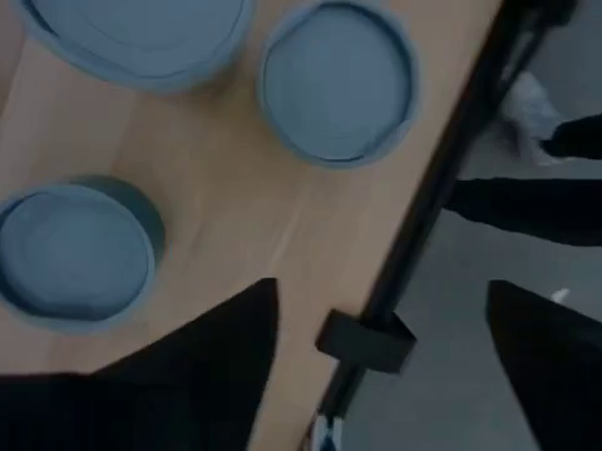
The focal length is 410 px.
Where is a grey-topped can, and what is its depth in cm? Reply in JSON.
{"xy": [72, 237], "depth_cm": 17.1}
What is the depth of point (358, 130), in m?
0.174
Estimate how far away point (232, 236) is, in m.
0.216
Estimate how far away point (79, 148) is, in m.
0.185
